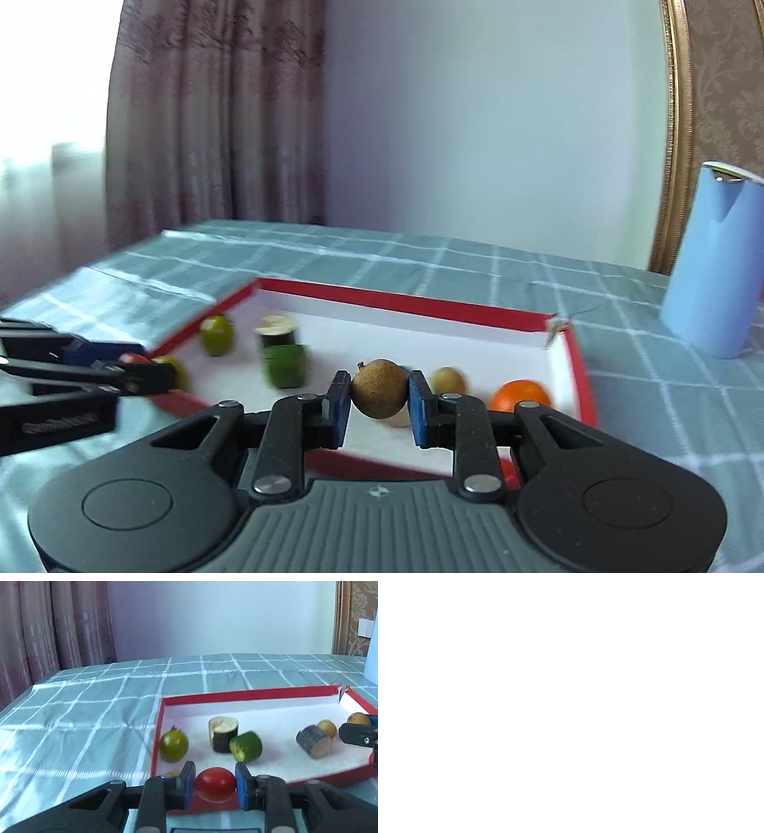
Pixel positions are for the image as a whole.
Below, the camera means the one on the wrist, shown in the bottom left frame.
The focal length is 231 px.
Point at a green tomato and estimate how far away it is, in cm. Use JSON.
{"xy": [173, 745], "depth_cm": 25.2}
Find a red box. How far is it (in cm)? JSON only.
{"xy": [247, 695], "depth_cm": 35.9}
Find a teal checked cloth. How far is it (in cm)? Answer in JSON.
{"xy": [83, 706], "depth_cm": 39.0}
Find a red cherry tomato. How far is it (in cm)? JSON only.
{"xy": [215, 783], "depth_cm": 13.2}
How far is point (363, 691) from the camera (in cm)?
44.9
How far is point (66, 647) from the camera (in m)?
0.861
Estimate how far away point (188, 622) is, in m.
1.153
